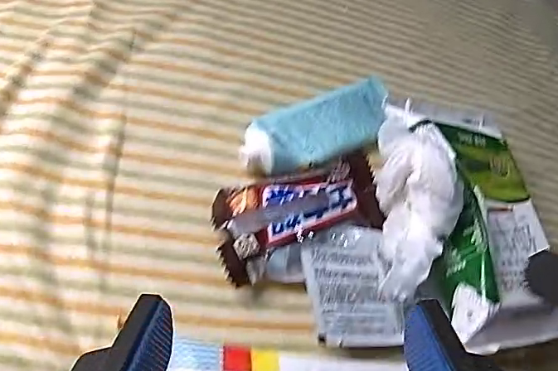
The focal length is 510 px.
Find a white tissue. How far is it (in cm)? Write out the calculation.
Pixel: (418, 188)
Opposite edges: (379, 202), (462, 202)
Span in the image = 462 - 379 = 83 px
True span: about 4.0 cm
Distance = focal length * true span / span in the image = 510 * 4.0 / 83 = 24.6 cm
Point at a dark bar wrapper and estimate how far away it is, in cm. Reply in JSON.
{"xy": [345, 184], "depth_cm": 24.8}
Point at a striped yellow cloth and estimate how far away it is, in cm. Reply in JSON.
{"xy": [114, 20], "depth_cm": 26.6}
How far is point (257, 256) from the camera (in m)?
0.214
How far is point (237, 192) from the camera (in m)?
0.224
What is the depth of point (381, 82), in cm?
30.9
